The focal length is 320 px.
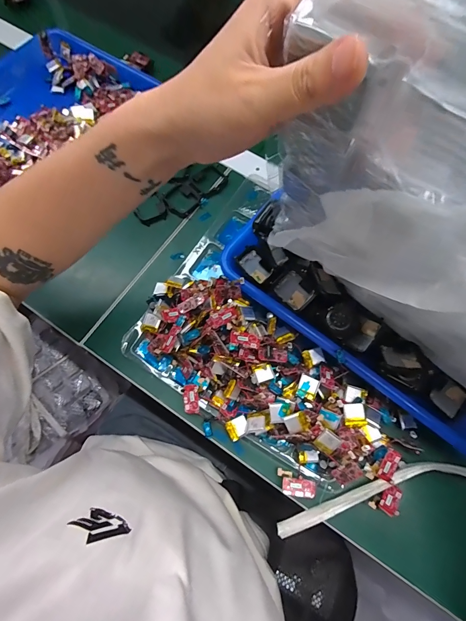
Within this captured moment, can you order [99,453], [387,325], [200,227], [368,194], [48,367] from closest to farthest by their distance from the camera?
1. [368,194]
2. [99,453]
3. [387,325]
4. [200,227]
5. [48,367]

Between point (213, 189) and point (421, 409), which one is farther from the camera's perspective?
point (213, 189)

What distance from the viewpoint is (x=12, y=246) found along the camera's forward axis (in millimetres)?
224

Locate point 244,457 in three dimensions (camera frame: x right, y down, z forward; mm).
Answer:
(11, 147, 322)

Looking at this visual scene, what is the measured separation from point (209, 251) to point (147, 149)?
0.21 metres

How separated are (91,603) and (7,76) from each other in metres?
0.65

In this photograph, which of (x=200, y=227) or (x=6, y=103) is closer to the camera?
(x=200, y=227)

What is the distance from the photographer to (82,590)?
164 millimetres

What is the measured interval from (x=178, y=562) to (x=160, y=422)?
0.32m

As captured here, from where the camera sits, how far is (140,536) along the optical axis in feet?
0.69

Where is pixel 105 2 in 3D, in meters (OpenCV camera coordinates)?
(-0.373, -0.899, 0.940)

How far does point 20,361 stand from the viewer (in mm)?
248

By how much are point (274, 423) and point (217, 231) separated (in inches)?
9.07

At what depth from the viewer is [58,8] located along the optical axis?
3.459 ft

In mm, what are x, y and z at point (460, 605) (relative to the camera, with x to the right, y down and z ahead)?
(203, 263, 288)

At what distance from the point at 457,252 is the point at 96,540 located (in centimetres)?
24.4

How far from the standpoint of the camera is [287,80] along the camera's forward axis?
13.1 centimetres

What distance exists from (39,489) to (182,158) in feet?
0.76

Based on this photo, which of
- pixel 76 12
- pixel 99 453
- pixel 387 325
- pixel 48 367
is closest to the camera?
pixel 99 453

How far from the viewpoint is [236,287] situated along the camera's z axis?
34.0 centimetres

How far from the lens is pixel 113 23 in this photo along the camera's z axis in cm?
97.7

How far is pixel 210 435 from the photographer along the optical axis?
12.87 inches

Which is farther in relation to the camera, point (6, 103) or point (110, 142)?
point (6, 103)
